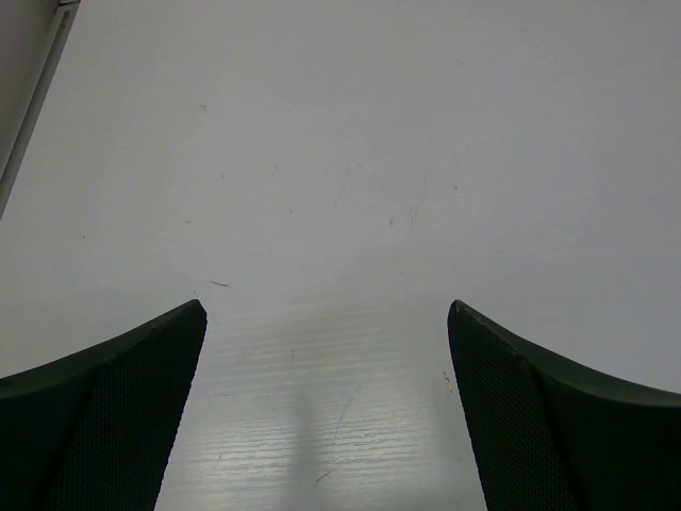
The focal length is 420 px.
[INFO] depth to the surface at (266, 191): 289 mm
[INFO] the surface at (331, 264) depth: 254 mm
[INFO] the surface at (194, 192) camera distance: 297 mm
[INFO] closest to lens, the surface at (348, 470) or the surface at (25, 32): the surface at (348, 470)
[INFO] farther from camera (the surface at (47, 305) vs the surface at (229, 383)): the surface at (47, 305)
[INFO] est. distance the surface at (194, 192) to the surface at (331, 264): 119 mm
